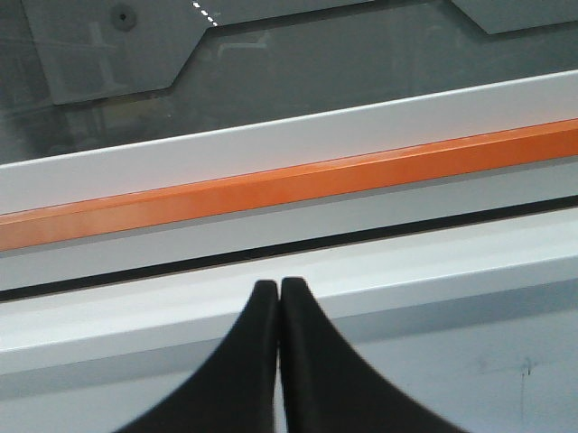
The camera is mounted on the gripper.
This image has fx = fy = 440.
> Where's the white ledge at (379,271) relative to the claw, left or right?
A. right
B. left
A. right
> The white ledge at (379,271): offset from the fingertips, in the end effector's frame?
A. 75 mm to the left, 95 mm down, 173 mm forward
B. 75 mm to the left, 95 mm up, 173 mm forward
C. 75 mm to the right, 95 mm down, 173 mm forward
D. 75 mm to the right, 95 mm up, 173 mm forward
C. 75 mm to the right, 95 mm down, 173 mm forward
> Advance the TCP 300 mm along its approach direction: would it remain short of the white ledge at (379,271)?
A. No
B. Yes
A. No
